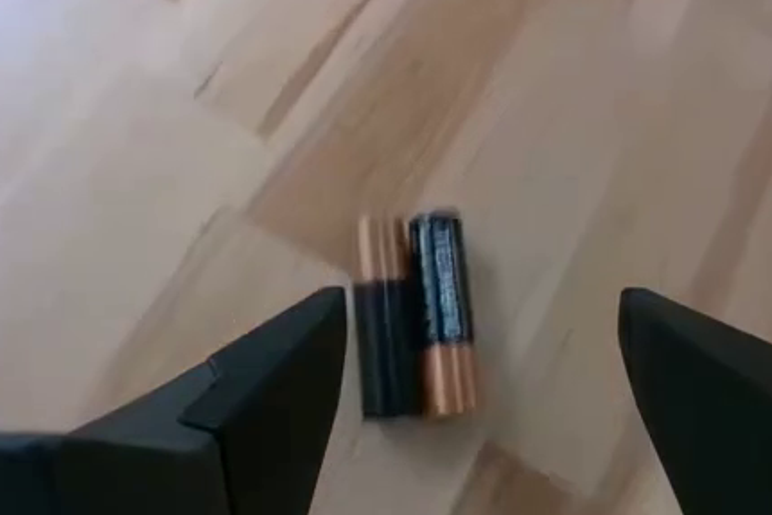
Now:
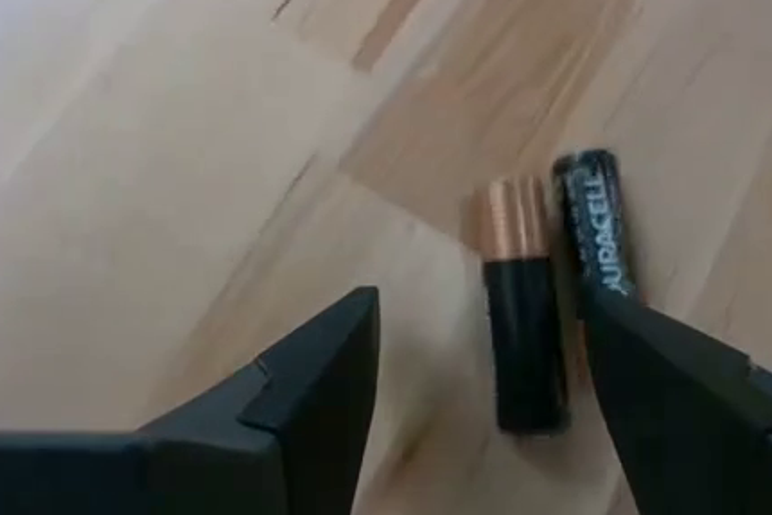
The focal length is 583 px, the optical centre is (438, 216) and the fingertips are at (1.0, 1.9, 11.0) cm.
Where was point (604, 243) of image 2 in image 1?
[445, 289]
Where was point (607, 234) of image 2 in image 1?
[448, 283]
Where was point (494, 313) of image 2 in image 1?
[360, 326]
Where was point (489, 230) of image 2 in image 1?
[356, 259]
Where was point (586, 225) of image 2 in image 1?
[432, 273]
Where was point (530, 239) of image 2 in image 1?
[390, 270]
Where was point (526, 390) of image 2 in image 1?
[385, 391]
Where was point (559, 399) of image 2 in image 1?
[423, 398]
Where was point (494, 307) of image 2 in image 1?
[360, 321]
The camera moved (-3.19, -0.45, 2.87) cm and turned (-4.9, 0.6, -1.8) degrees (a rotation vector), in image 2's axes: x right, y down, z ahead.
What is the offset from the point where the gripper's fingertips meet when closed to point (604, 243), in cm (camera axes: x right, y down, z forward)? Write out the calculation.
Same point in image 1: (445, 289)
Lens distortion: small
With the camera's turn undone = (445, 289) rotated by (4.9, -0.6, 1.8) degrees = (437, 239)
Disparity in x = 437 − 604 = -167 px
Pixels from centre = 437 − 438 = -1 px
Depth = (focal length × move right − pixels from centre × move ahead) ÷ disparity = (583 × (-3.19) − (-1) × 2.87) ÷ (-167) = (-1859.77 − (-2.87)) ÷ (-167) = -1856.9 ÷ (-167) = 11.1 cm
Right of the camera = (x − centre x) × depth ÷ focal length = (604 − 438) × 11.1 ÷ 583 = 3.2 cm
Down from the camera = (y − centre y) × depth ÷ focal length = (243 − 216) × 11.1 ÷ 583 = 0.5 cm
From the fingertips = (right, down, depth) − fingertips = (3.2, 0.5, 11.1) − (1.0, 1.9, 11.0) = (2.2, -1.4, 0.1) cm
Would the fingertips close on that exact spot? maybe
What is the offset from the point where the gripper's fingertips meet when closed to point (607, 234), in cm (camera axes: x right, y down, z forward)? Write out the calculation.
Same point in image 1: (448, 283)
Lens distortion: small
With the camera's turn undone = (448, 283) rotated by (4.9, -0.6, 1.8) degrees = (441, 233)
Disparity in x = 441 − 607 = -166 px
Pixels from centre = 441 − 438 = 3 px
Depth = (focal length × move right − pixels from centre × move ahead) ÷ disparity = (583 × (-3.19) − 3 × 2.87) ÷ (-166) = (-1859.77 − 8.61) ÷ (-166) = -1868.38 ÷ (-166) = 11.3 cm
Right of the camera = (x − centre x) × depth ÷ focal length = (607 − 438) × 11.3 ÷ 583 = 3.3 cm
Down from the camera = (y − centre y) × depth ÷ focal length = (234 − 216) × 11.3 ÷ 583 = 0.3 cm
From the fingertips = (right, down, depth) − fingertips = (3.3, 0.3, 11.3) − (1.0, 1.9, 11.0) = (2.3, -1.6, 0.3) cm
Would the fingertips close on that exact spot? maybe
